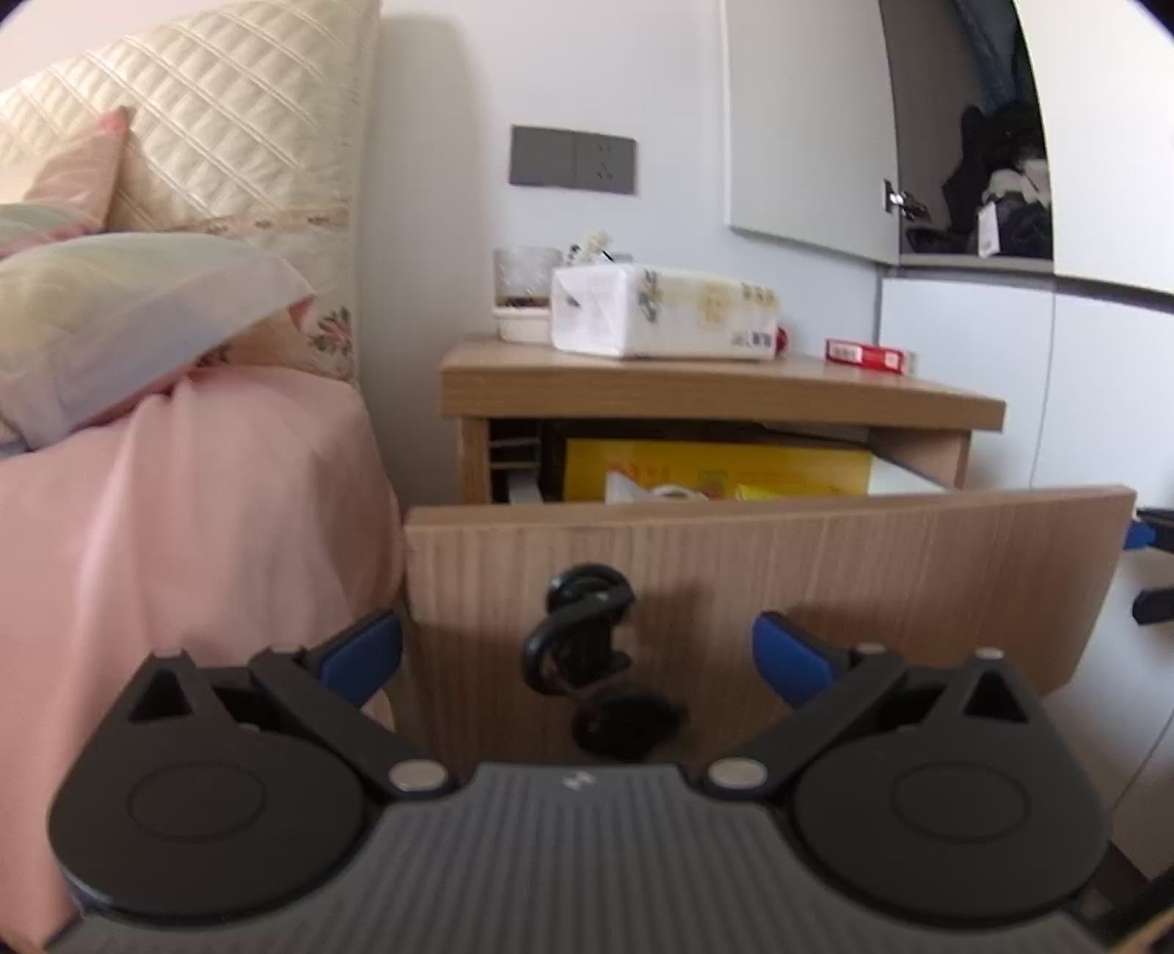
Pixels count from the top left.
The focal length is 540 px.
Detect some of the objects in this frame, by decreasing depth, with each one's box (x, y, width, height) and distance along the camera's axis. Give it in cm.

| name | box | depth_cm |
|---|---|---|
| gray wall socket | [509, 126, 127, 68] | 62.1 |
| clear glass cup | [493, 247, 71, 61] | 54.6 |
| red small box | [825, 339, 87, 35] | 45.1 |
| wooden nightstand | [439, 339, 566, 165] | 38.3 |
| yellow box | [564, 438, 308, 64] | 34.8 |
| white tissue pack | [551, 263, 229, 97] | 30.4 |

